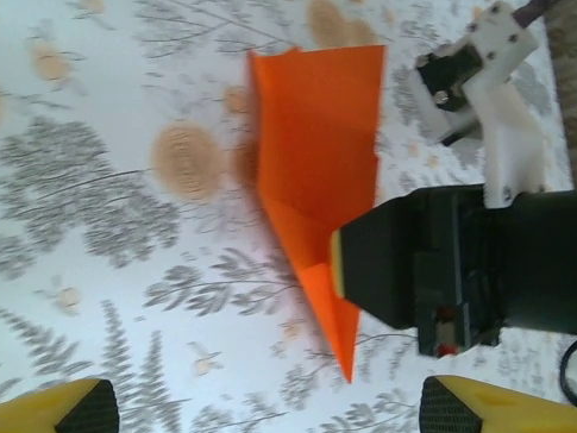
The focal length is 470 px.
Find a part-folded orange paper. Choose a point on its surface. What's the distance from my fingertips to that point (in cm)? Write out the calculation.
Where the fingertips would meet: pixel (268, 397), depth ≈ 9.4 cm
Part-folded orange paper: pixel (318, 96), depth ≈ 28.1 cm
Ahead = object depth − fingertip depth = 28.1 − 9.4 = 18.7 cm
Right of the fingertips ≈ 3.4 cm
Down from the fingertips ≈ -11.4 cm
Straight-line distance = √(ahead² + right² + down²) = √(18.7² + 3.4² + (-11.4)²) = 22.2 cm
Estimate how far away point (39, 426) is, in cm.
7.1
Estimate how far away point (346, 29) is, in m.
0.355
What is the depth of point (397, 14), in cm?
40.9
